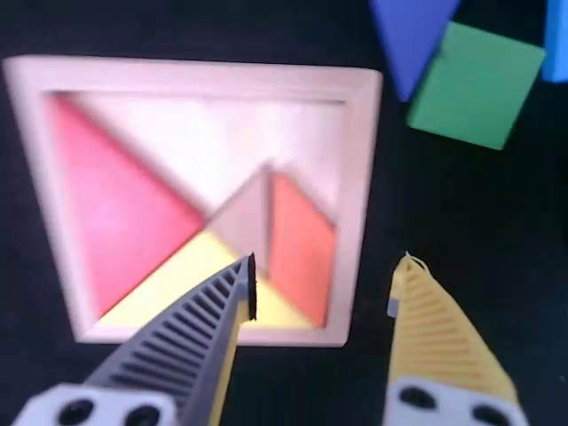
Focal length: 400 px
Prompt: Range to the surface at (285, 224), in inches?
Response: 6.3in.

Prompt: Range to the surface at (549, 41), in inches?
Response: 5.2in.

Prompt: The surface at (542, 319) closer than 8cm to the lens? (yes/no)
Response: No.

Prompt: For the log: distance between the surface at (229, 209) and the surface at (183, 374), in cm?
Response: 8.2cm.

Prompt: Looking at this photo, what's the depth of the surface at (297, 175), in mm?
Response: 151mm.

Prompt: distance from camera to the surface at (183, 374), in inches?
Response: 3.2in.

